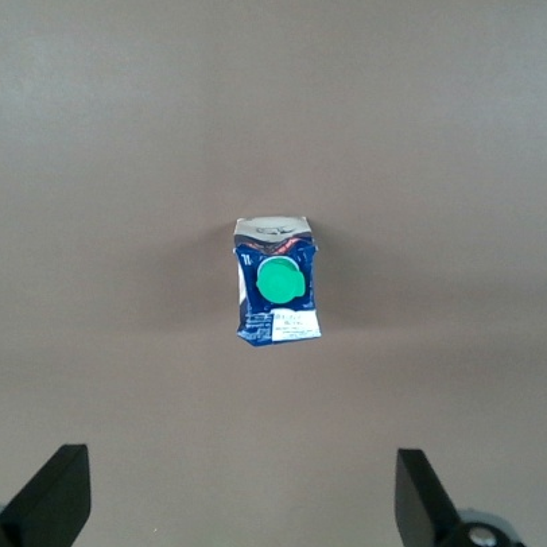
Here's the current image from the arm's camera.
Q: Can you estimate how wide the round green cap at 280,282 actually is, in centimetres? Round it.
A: My estimate is 3 centimetres.
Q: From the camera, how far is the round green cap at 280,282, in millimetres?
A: It's about 378 millimetres away.
